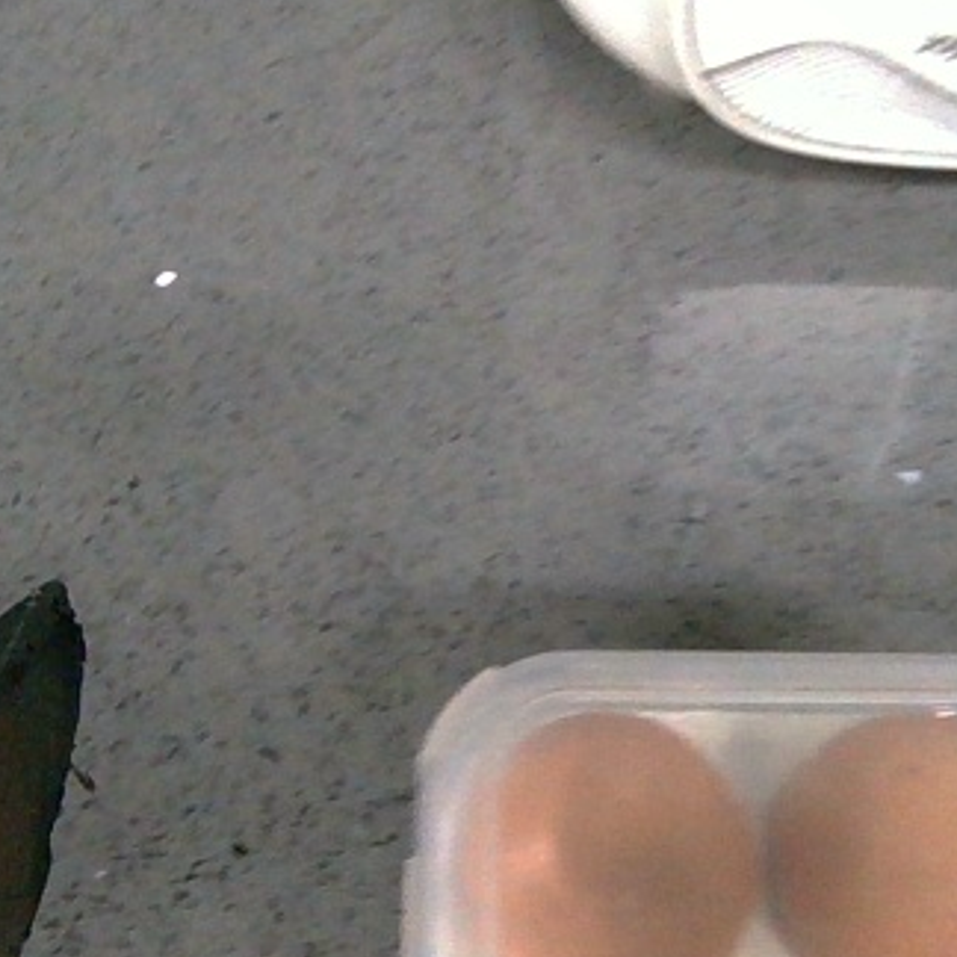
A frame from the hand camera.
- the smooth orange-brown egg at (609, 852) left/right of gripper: Right.
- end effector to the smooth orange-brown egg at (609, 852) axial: 19 mm.
